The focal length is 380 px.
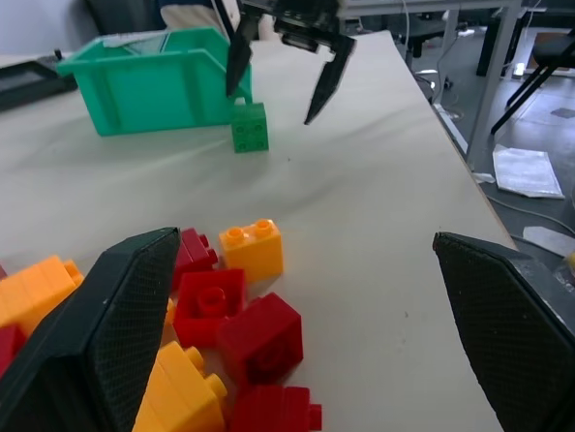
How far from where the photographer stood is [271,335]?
0.156 m

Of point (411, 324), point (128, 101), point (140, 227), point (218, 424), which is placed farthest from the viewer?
point (128, 101)

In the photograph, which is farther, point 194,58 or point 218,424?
point 194,58

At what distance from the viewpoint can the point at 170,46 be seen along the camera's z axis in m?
0.453

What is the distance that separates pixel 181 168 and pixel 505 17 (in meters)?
1.130

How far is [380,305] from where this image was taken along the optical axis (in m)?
0.205

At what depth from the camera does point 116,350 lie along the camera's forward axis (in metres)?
0.064

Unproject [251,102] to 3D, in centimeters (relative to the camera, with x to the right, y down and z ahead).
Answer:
(-3.9, -12.2, 40.8)

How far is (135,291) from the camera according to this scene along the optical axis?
71 millimetres

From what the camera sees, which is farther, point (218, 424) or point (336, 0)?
point (336, 0)

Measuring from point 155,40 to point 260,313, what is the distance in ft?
1.315

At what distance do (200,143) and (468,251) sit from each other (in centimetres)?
34.1

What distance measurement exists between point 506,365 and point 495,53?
1.320m

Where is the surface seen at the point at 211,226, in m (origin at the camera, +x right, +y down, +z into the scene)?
(-0.055, 0.007, 0.276)

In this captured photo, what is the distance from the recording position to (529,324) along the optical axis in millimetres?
66

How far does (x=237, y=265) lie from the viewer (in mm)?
212

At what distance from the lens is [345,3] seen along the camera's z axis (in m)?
0.297

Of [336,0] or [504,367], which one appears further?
[336,0]

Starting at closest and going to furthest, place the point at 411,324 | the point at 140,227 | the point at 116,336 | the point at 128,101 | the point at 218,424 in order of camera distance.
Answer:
the point at 116,336, the point at 218,424, the point at 411,324, the point at 140,227, the point at 128,101

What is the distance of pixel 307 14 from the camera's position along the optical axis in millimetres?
299

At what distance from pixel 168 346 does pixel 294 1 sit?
26.7 cm

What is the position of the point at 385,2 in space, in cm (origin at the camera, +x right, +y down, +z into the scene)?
(28.8, -62.8, 112.0)

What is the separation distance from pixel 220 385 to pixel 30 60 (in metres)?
0.589
